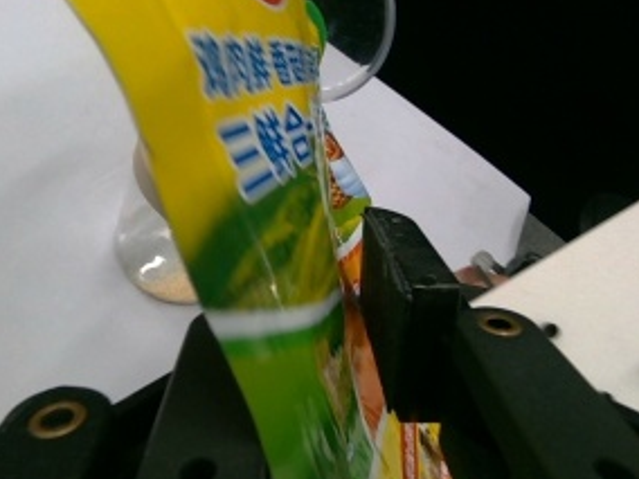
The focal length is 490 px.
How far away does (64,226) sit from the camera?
273mm

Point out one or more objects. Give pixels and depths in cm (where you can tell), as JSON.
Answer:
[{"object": "jar", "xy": [145, 252], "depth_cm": 28.7}, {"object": "bag", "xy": [257, 176]}]

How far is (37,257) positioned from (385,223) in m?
0.230

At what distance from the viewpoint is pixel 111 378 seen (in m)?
0.242

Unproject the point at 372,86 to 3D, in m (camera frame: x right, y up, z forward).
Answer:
(0.051, 0.151, 0.487)

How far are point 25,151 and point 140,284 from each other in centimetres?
11.1

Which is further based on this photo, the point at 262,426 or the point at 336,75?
the point at 336,75

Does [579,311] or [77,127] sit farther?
[77,127]

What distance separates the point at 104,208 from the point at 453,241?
0.912 feet

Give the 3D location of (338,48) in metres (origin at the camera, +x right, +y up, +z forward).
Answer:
(0.009, 0.093, 0.239)

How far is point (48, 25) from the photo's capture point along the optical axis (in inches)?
13.54

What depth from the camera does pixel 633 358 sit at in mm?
130

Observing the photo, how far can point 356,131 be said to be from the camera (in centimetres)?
43.9

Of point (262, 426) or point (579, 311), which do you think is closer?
point (262, 426)

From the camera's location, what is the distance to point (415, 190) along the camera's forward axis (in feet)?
1.423

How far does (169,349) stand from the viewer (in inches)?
10.41

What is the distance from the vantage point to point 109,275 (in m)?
0.270

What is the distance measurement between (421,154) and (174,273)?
274 millimetres
